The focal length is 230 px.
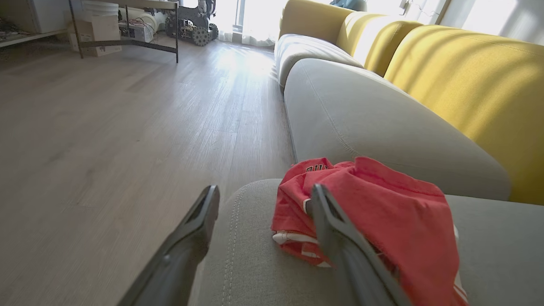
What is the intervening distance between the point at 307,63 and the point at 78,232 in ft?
4.165

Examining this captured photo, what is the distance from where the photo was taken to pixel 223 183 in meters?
0.914

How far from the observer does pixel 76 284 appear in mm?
523

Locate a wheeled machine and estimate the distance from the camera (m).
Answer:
(196, 25), 2.910 m

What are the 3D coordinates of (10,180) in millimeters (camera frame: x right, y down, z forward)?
(-890, 94, 728)

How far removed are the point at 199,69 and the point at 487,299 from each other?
2238 millimetres

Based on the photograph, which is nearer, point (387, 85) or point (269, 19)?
point (387, 85)

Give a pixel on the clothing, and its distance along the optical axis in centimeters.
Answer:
(384, 206), 17.5 centimeters

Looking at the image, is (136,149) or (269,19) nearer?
(136,149)

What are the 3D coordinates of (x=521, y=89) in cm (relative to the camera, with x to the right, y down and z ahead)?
(76.5, -19.4, 71.4)

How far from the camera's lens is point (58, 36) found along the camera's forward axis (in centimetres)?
199.0

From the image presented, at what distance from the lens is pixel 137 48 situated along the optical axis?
231.0cm

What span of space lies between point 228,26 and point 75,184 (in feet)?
11.001

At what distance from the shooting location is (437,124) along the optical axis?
0.806 meters

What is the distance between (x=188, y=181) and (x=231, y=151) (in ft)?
0.907

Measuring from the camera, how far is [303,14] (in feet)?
8.174

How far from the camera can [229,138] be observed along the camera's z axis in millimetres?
1199

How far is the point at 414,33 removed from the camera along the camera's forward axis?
4.454ft

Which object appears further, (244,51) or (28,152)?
(244,51)
